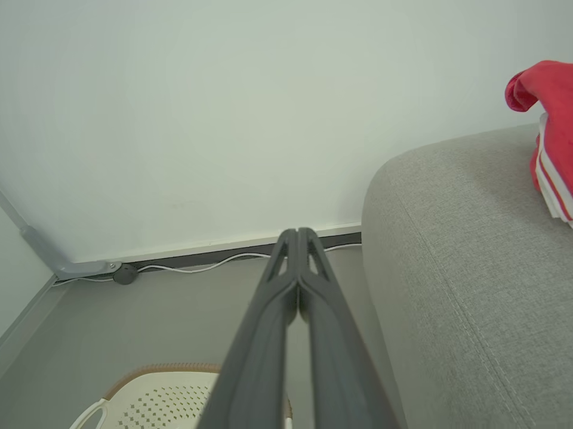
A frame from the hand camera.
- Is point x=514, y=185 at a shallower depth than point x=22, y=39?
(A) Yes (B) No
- (A) Yes
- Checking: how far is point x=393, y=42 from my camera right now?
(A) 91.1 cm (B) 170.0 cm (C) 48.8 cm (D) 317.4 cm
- (C) 48.8 cm
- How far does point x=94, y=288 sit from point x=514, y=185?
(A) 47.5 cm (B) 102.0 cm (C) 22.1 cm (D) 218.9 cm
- (B) 102.0 cm
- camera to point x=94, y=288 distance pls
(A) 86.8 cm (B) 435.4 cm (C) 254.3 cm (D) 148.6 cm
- (A) 86.8 cm
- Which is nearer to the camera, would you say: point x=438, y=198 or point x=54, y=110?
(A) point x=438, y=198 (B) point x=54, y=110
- (A) point x=438, y=198
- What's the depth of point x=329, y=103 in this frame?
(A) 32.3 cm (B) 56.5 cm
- (B) 56.5 cm
